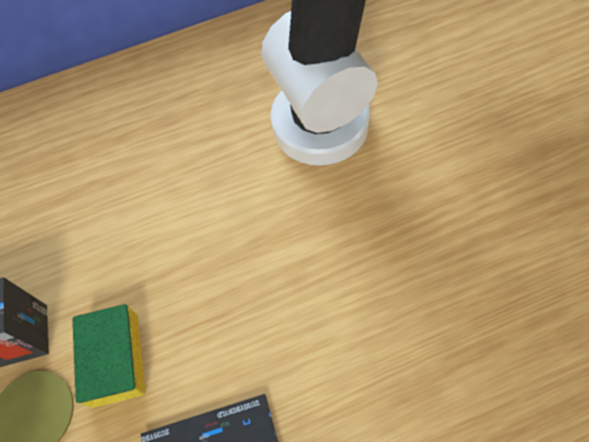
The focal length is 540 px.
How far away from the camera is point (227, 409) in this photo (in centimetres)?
57.7

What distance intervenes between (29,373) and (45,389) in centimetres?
2.9

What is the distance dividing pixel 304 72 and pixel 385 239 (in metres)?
0.22

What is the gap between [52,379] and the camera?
2.012 feet

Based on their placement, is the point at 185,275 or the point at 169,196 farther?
the point at 169,196

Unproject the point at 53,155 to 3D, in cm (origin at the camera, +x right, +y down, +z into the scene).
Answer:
(-34.0, -9.3, 76.1)

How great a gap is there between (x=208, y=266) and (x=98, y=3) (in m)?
0.49

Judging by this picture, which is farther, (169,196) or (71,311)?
(169,196)

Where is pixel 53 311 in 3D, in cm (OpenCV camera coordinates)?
(-29.2, 11.0, 65.5)

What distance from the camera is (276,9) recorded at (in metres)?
0.86

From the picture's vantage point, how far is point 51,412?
0.60 meters

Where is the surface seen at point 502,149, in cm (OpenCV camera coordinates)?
(27.5, -9.4, 71.1)

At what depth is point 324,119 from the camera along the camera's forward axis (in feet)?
2.10

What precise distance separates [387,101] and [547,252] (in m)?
0.29

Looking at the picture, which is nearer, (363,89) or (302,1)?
(302,1)

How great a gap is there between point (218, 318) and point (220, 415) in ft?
0.37

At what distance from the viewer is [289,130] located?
708 millimetres

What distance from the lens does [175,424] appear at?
573 mm

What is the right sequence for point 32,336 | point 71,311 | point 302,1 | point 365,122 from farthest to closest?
point 365,122 > point 71,311 > point 32,336 > point 302,1

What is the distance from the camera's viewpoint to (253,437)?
1.843 feet

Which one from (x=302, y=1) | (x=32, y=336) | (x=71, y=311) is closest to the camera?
(x=302, y=1)

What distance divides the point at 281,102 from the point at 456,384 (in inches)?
16.32

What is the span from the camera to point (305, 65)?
59.9 cm
